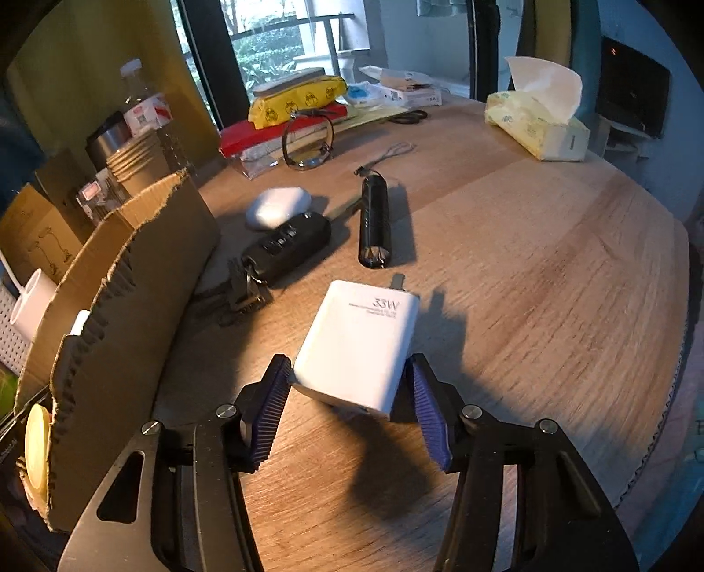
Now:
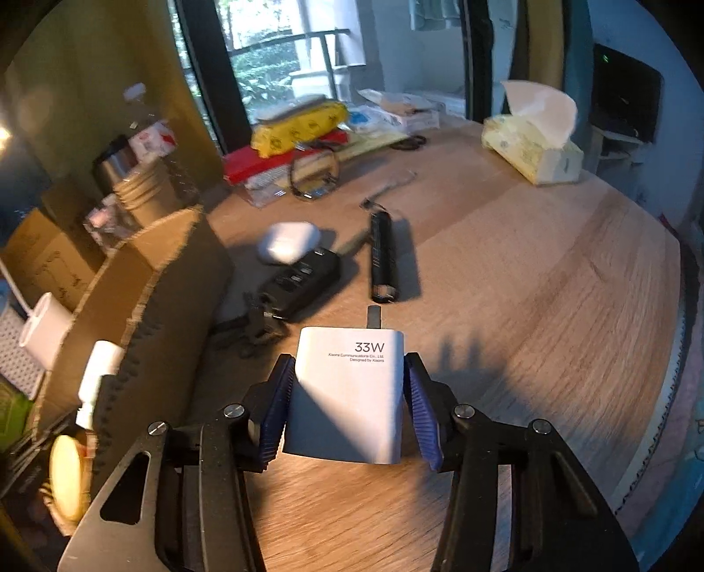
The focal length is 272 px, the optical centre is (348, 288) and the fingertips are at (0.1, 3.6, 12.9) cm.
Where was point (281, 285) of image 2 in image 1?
[267, 249]
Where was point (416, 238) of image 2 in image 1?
[412, 204]
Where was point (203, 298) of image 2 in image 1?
[183, 263]
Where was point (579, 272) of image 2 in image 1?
[588, 247]
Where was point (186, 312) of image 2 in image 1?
[163, 276]
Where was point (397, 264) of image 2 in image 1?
[391, 229]
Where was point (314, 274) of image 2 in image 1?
[300, 236]
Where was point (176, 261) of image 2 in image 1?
[154, 221]
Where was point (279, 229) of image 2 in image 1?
[269, 194]
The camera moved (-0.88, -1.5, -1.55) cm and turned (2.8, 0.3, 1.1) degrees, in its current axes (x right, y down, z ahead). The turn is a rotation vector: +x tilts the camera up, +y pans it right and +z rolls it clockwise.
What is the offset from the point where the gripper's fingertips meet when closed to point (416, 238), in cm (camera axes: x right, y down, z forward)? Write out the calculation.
In image 1: (412, 204)
Lens distortion: too large to triangulate
Depth by eye ≈ 22.7 cm
Right of the camera ≈ 5.9 cm
Down from the camera ≈ -4.3 cm
From the fingertips = (right, down, depth) - fingertips = (5.9, -4.3, 22.7) - (0.1, 3.6, 12.9) = (5.8, -7.9, 9.8) cm
Between the fingers? no
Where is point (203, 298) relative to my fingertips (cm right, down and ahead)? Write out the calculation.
In image 1: (183, 263)
Lens distortion: too large to triangulate
Depth by eye ≈ 18.4 cm
Right of the camera ≈ -10.9 cm
Down from the camera ≈ 0.8 cm
From the fingertips = (right, down, depth) - fingertips = (-10.9, 0.8, 18.4) - (0.1, 3.6, 12.9) = (-11.0, -2.8, 5.5) cm
Between the fingers? no
